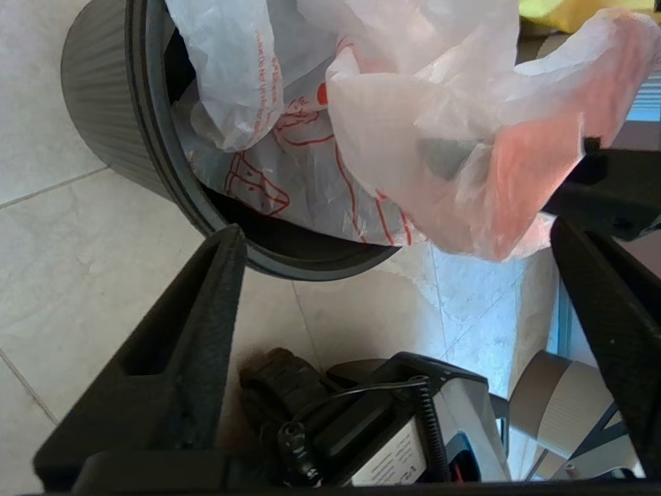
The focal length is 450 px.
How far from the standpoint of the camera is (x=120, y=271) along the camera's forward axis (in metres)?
0.48

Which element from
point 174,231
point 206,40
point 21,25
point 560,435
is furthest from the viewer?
point 560,435

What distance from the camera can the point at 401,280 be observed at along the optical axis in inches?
31.40

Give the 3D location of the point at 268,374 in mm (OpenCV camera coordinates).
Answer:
(-73, 151, 542)

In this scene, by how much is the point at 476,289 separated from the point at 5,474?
84.1 cm

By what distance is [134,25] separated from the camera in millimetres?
203

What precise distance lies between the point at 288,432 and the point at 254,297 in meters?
0.22

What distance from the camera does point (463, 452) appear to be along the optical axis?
0.52m

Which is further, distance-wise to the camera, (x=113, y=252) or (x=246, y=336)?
(x=246, y=336)

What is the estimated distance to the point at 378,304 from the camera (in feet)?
2.52

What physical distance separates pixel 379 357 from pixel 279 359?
0.28 metres

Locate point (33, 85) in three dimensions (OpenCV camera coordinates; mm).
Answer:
(-253, -139, 402)

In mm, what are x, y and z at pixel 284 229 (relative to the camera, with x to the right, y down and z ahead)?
(-35, -14, 350)

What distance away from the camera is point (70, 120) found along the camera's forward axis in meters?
0.42

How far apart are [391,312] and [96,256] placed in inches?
19.25

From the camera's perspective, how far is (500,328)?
1.10 meters

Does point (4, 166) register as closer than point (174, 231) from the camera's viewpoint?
Yes

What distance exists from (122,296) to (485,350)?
85.7cm

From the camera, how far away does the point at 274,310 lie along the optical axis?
2.031 feet

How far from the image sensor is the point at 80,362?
47.2 cm

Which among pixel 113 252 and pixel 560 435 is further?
pixel 560 435

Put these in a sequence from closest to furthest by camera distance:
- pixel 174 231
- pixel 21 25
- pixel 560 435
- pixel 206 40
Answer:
pixel 206 40 < pixel 21 25 < pixel 174 231 < pixel 560 435
